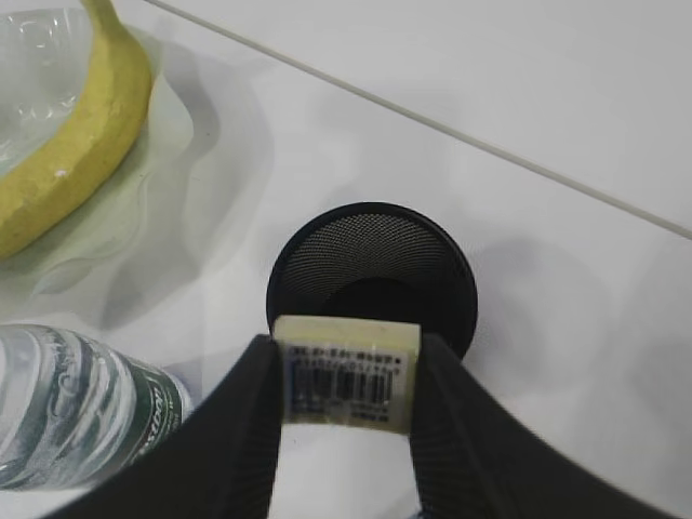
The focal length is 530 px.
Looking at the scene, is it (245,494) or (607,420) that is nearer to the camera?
(245,494)

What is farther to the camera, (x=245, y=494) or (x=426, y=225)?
(x=426, y=225)

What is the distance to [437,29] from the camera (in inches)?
15.58

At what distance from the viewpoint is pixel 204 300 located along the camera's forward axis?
1.079 ft

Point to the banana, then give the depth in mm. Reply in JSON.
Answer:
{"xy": [65, 130], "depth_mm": 342}

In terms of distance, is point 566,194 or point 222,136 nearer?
point 566,194

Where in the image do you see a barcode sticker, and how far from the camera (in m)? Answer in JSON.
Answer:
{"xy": [347, 371], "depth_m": 0.110}

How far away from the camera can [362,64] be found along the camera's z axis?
1.281 feet

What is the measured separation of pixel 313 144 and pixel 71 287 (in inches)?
7.16

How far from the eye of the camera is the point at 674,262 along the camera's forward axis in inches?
12.02

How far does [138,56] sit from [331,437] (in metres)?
0.258

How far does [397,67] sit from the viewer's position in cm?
38.6

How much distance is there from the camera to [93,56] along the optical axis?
0.327m

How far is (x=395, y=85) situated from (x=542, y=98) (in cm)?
10.0

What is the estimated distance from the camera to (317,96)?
38.2 centimetres

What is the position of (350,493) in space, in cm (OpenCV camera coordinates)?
(0.1, 13.1, 27.5)

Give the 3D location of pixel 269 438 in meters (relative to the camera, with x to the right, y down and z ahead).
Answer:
(-0.014, 0.036, 0.097)

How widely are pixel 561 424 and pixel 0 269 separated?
347mm

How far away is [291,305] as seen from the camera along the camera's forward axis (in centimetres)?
24.8
